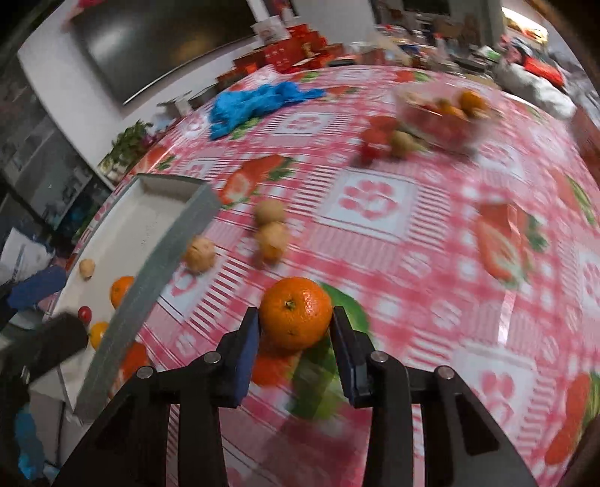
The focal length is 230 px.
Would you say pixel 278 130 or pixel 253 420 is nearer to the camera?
pixel 253 420

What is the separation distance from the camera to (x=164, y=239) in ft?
0.582

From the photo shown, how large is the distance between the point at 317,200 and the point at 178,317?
15.4 cm

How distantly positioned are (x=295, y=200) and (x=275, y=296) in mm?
115

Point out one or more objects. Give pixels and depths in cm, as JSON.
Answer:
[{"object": "orange", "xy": [296, 312], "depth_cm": 10.3}]

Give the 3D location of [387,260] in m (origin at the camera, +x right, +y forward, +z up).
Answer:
(0.063, 0.145, -0.003)

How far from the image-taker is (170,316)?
0.570 feet

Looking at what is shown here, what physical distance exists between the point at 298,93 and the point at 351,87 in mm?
98

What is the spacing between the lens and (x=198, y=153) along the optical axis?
331 millimetres

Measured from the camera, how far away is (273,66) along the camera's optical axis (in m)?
1.434

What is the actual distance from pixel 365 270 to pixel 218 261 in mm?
119

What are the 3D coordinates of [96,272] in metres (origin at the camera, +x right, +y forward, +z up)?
(-0.294, 0.249, -0.025)

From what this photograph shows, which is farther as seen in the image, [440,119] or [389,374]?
[440,119]

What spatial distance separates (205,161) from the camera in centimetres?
30.3

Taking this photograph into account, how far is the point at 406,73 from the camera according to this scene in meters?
0.320

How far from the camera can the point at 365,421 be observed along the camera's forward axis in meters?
0.098

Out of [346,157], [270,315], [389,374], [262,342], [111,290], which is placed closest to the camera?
[389,374]

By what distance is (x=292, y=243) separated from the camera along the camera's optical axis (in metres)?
0.176
